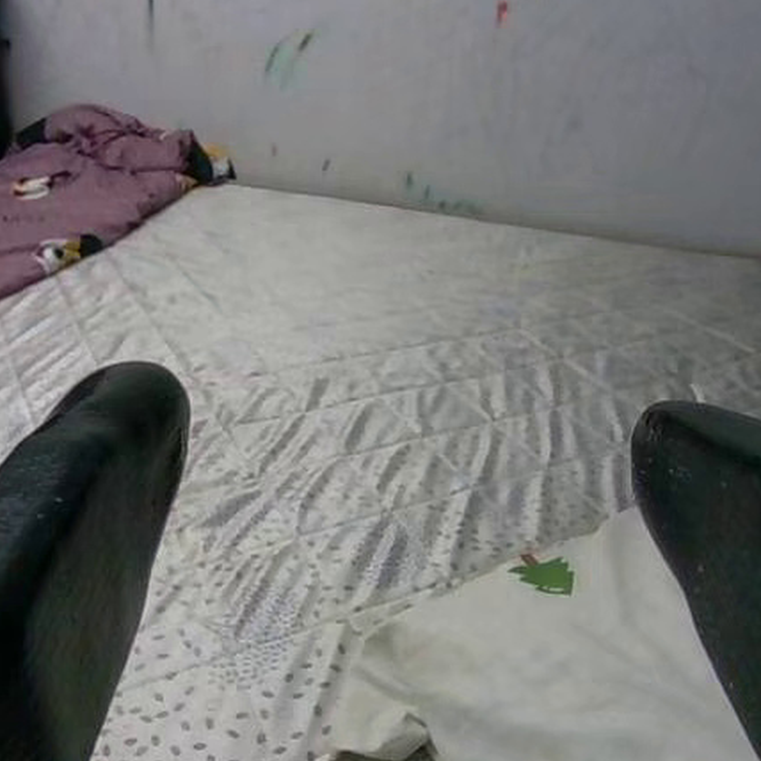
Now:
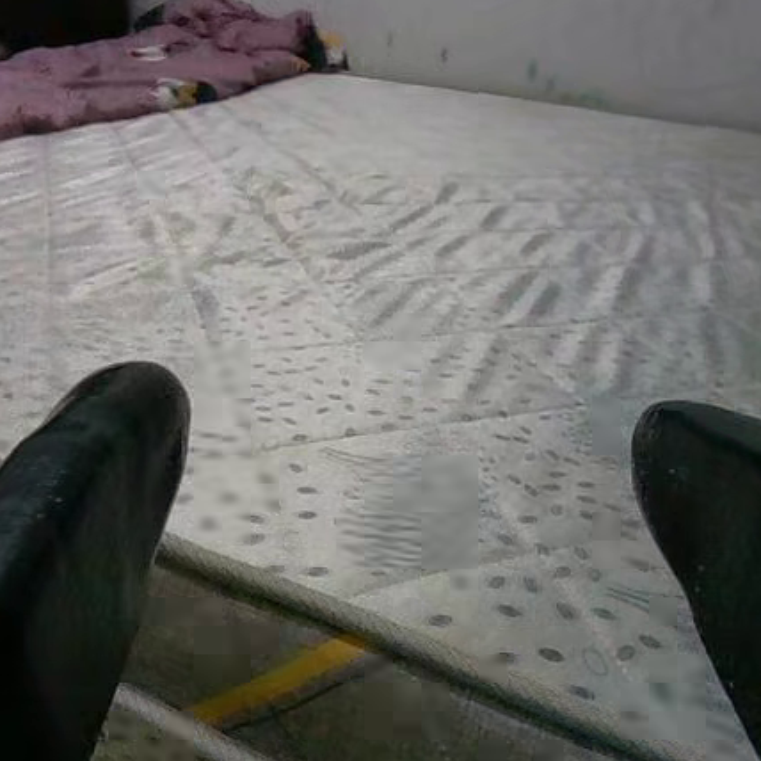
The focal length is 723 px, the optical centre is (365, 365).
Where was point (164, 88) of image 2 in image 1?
[48, 250]
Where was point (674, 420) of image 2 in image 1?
on the gripper
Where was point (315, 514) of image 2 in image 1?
out of view
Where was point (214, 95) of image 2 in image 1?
[100, 244]
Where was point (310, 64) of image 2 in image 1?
[196, 180]
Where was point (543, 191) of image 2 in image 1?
[407, 373]
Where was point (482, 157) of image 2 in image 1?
[355, 321]
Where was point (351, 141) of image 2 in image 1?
[232, 310]
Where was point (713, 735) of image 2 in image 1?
out of view
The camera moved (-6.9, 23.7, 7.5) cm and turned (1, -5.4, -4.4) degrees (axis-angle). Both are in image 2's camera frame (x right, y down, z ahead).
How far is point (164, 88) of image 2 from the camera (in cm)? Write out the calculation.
Match in image 1: (48, 250)
Lens distortion: small
Corrected for the turn = (48, 250) rotated by (-1, 5.4, 4.4) degrees = (136, 246)
Disparity in y = 246 - 88 = 158 px
Pixels from centre = 246 - 365 = -119 px
Depth = (focal length * move down - pixels from centre * move ahead) / disparity = (723 * 23.7 - (-119) * 7.5) / 158 = (17135.1 - (-892.5)) / 158 = 18027.6 / 158 = 114.1 cm
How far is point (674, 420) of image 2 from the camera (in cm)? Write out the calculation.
Match in image 1: it moves with the camera, so can't triangulate
Depth by eye ~ 9.4 cm
